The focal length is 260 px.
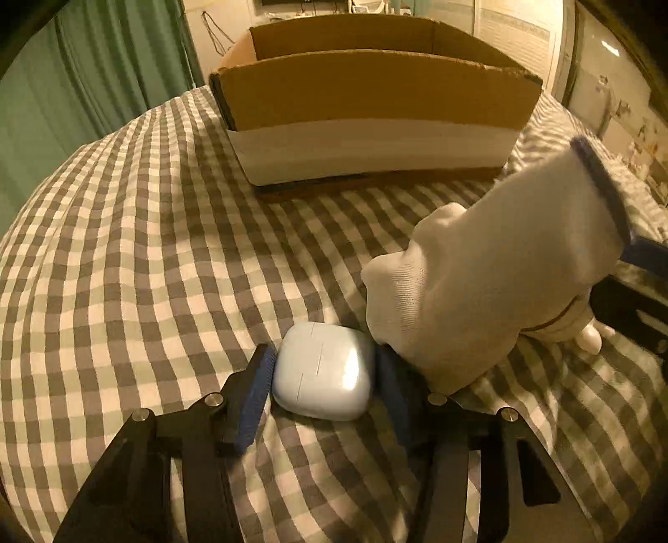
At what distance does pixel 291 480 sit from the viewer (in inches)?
3.28

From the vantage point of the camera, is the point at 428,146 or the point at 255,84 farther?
the point at 428,146

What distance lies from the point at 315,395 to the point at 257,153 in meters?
0.14

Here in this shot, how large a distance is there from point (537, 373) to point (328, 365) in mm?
116

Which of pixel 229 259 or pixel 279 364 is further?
pixel 229 259

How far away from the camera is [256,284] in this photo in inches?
5.28

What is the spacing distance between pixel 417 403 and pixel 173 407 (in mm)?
90

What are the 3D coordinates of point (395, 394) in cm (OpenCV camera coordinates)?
(2.6, 4.0, 8.5)

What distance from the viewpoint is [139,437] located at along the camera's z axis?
0.05 m

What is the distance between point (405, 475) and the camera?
0.08 m

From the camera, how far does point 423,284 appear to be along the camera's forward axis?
96 millimetres

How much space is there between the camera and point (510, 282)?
0.201 feet

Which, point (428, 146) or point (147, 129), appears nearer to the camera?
point (428, 146)

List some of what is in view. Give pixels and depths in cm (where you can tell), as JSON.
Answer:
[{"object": "purple cuff", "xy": [604, 182]}, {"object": "pale blue earbud case", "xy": [322, 373], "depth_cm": 10.4}]

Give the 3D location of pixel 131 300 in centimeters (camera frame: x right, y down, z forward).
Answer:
(-9.5, 0.7, 10.0)

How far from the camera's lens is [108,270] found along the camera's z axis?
98 mm

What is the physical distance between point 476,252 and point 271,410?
107 millimetres

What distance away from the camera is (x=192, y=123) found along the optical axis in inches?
8.57
